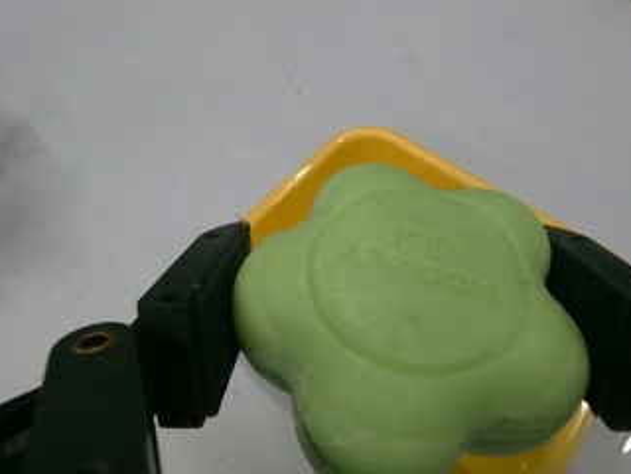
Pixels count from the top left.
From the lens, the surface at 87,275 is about 20.7cm away.
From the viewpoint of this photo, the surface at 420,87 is 23.7cm away.
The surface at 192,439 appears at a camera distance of 16.2cm.
